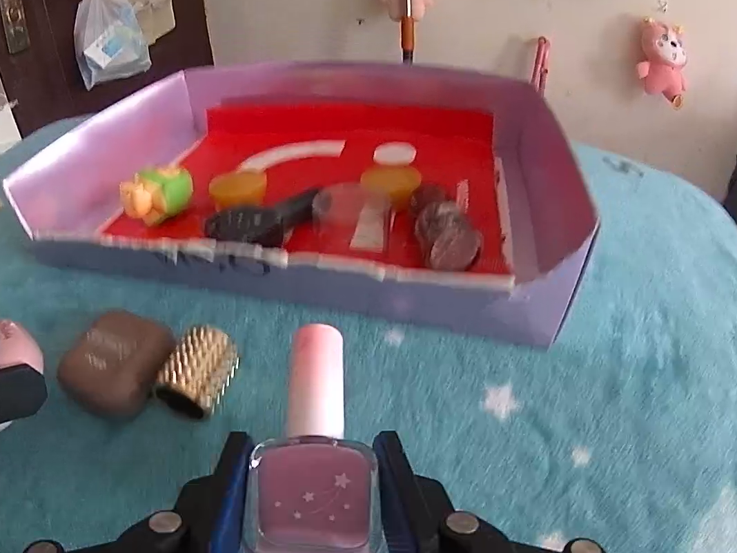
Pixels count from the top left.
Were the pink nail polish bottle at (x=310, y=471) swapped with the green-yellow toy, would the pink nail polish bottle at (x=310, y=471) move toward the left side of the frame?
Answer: Yes
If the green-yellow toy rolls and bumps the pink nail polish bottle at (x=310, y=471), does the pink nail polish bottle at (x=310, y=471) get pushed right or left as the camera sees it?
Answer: Right
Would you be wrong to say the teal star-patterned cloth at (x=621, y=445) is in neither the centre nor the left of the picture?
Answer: No
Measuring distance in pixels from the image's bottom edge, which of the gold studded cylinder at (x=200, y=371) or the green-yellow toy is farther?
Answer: The green-yellow toy
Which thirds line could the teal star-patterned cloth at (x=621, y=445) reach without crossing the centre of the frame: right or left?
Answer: Right
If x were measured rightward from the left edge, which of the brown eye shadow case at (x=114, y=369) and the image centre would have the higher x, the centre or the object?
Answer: The centre
